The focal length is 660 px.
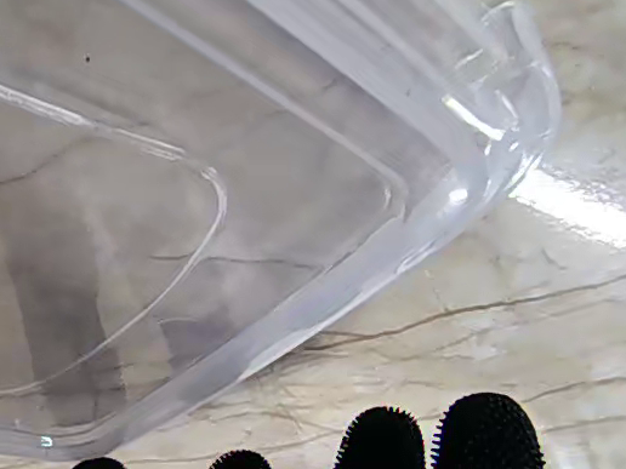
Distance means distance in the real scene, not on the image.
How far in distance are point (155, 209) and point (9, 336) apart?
0.05m

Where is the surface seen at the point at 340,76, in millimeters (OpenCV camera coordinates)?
(3, -23, 109)

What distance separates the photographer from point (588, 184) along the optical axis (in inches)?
5.78

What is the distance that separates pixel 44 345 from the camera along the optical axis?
0.14m

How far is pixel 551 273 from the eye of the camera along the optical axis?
0.17 metres

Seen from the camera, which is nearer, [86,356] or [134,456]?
[86,356]

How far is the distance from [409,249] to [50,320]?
7.8cm

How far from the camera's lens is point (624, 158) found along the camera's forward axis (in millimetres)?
143

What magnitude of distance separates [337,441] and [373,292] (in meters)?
0.09

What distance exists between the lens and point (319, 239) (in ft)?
0.45

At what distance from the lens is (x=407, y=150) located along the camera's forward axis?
0.412 ft

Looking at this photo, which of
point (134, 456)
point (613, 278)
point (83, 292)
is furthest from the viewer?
point (134, 456)

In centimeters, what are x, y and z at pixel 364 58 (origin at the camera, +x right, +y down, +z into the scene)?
(0.7, -2.5, 10.8)

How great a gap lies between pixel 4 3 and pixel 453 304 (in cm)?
12.3

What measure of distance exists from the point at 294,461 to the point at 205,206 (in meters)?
0.14

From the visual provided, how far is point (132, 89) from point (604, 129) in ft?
0.28

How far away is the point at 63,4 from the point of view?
0.283 feet

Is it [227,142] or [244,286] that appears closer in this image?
[227,142]

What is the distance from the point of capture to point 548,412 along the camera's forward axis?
248 millimetres

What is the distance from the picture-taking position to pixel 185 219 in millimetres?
123

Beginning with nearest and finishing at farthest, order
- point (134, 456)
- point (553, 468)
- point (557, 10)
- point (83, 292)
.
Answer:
point (557, 10) < point (83, 292) < point (134, 456) < point (553, 468)

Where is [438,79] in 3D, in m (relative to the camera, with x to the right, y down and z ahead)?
(0.018, -0.023, 0.115)

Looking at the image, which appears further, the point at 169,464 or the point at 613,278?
the point at 169,464
